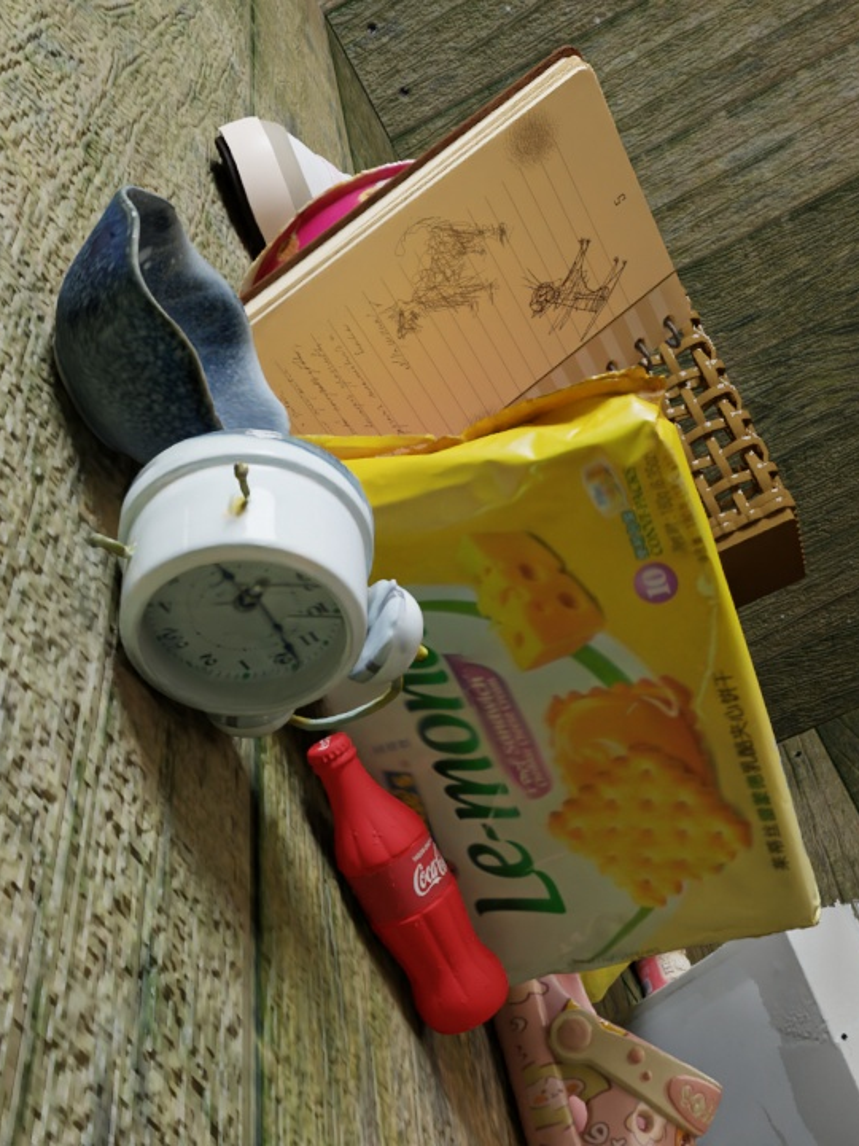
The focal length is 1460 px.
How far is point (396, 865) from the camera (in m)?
0.53
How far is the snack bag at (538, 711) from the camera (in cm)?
56.3
